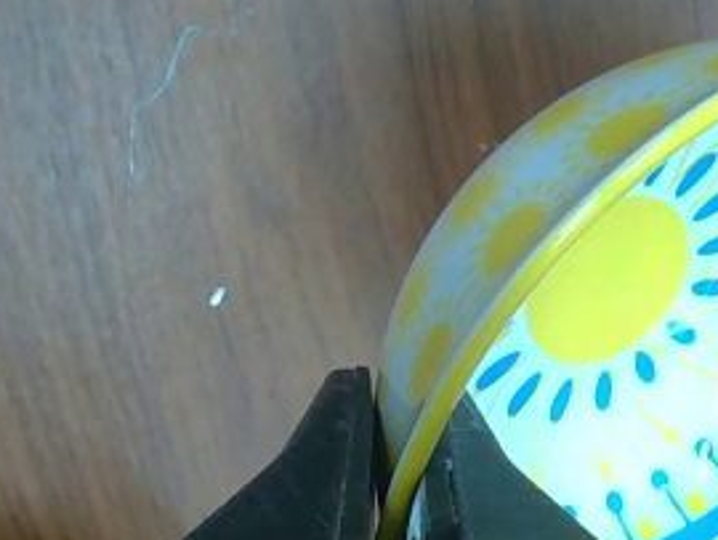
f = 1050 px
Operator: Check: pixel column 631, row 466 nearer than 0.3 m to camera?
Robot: Yep
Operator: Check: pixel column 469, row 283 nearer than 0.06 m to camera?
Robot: Nope
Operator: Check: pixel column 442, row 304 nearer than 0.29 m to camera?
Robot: Yep
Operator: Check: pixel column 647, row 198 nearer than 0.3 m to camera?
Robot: Yep
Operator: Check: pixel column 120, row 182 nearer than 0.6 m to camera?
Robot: Yep
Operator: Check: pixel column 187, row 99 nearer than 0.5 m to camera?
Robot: Yep
